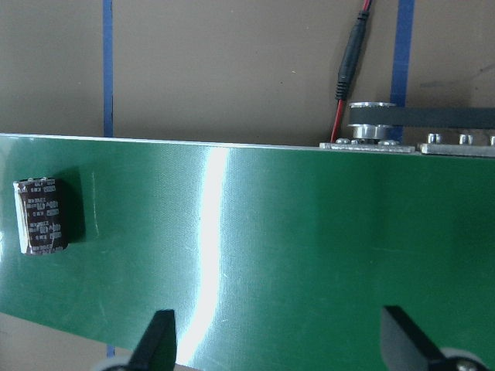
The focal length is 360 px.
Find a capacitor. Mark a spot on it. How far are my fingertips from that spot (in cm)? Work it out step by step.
Where the fingertips would meet: at (276, 317), depth ~ 16.0 cm
Capacitor: at (42, 236), depth ~ 25.0 cm
Ahead = object depth - fingertip depth = 25.0 - 16.0 = 9.0 cm
Right of the fingertips ~ -15.8 cm
Down from the fingertips ~ -2.3 cm
Total distance = sqrt(ahead**2 + right**2 + down**2) = sqrt(9.0**2 + (-15.8)**2 + (-2.3)**2) = 18.3 cm
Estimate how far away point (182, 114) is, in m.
0.299
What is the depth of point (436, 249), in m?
0.186
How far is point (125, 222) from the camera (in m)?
0.250
